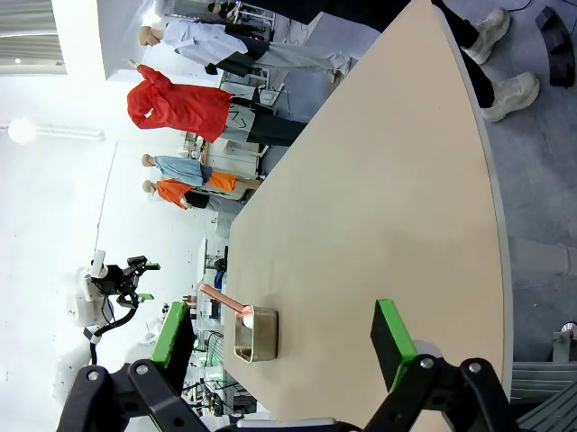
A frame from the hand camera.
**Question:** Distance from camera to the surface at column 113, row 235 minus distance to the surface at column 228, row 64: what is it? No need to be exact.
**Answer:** 2.3 m

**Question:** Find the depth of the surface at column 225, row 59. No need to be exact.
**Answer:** 2.1 m

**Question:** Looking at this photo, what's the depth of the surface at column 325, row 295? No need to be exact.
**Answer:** 0.5 m

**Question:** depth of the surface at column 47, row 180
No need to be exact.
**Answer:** 4.2 m

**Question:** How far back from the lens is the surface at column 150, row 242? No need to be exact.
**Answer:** 4.8 m

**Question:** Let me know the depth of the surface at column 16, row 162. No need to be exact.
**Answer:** 3.9 m

